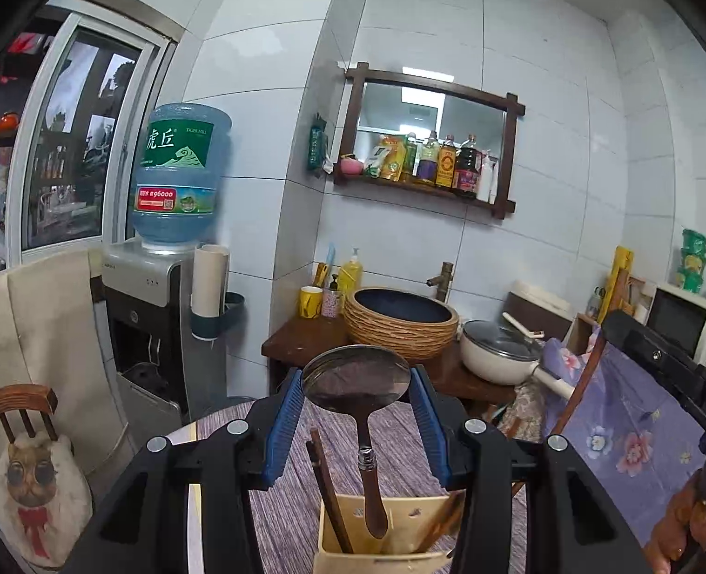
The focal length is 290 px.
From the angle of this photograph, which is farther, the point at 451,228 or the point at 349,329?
the point at 451,228

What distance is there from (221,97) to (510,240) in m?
1.222

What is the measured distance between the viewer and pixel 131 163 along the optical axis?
2.112 feet

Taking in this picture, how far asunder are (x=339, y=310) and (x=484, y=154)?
0.832 metres

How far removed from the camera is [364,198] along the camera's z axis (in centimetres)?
112.1

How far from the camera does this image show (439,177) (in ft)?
3.216

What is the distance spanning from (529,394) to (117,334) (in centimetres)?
128.9

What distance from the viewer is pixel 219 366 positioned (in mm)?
867

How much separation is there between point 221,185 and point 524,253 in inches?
46.67

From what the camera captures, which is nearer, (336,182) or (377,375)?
(377,375)

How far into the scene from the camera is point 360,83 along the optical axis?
0.977 metres

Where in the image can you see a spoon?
(355,378)

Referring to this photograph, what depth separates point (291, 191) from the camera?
0.815m

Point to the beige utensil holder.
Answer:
[379, 564]

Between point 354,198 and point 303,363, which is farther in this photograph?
point 354,198

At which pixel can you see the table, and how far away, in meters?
(280, 513), 0.300 meters

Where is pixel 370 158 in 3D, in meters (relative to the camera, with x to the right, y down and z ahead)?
(0.066, -0.487, 1.010)

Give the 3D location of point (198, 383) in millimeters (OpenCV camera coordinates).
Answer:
(-472, 289, 741)

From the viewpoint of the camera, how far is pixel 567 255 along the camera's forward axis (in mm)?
1019

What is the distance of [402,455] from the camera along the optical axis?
0.459m
